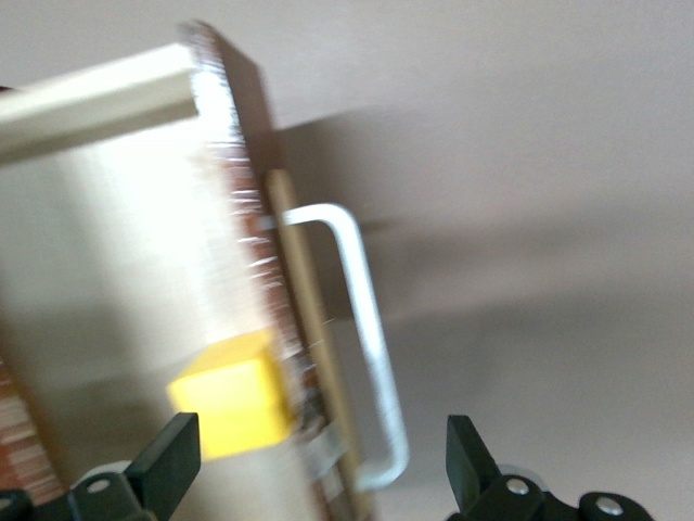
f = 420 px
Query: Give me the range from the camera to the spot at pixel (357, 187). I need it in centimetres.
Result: 35.4 cm
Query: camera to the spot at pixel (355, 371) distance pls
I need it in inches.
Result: 15.6 in
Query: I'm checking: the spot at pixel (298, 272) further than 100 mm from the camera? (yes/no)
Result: yes
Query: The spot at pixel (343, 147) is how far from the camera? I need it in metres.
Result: 0.347 m
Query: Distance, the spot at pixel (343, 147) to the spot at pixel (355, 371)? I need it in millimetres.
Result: 204 mm
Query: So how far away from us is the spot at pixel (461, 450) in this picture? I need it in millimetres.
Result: 126 mm
